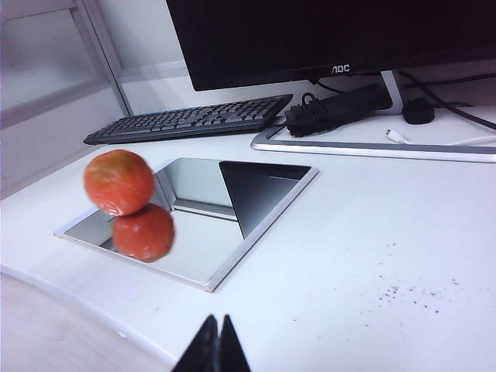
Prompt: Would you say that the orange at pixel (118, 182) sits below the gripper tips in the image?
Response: No

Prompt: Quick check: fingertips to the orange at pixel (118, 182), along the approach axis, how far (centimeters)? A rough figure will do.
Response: 26 cm

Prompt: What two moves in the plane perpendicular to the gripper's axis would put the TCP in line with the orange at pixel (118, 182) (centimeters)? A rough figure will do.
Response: Left: 14 cm, then down: 11 cm

